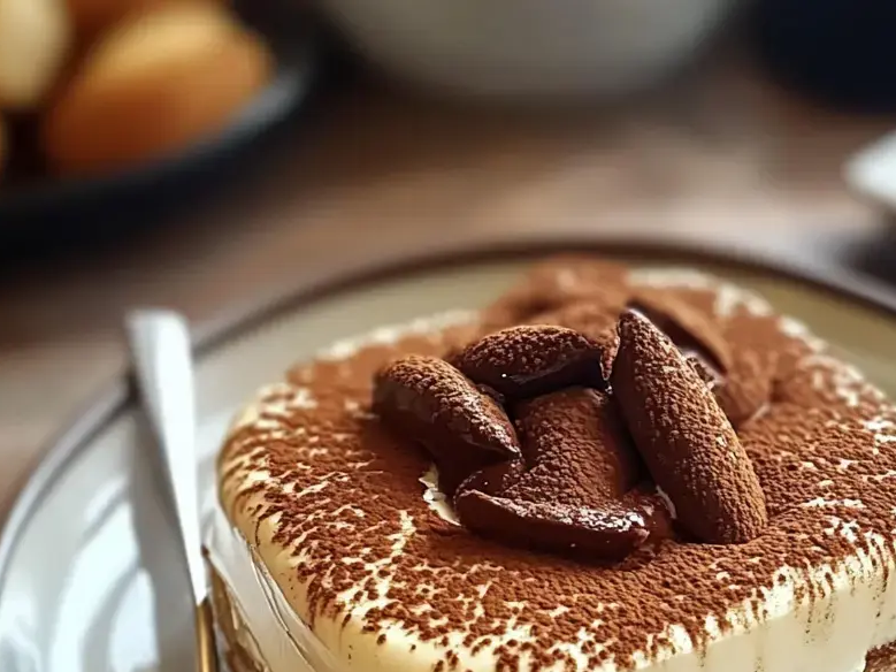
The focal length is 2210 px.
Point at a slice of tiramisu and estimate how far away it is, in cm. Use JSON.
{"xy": [587, 594], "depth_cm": 32.3}
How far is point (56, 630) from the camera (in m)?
0.371
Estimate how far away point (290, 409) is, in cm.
36.7
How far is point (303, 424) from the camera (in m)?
0.362
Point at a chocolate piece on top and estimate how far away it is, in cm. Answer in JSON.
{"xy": [686, 436], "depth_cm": 33.4}
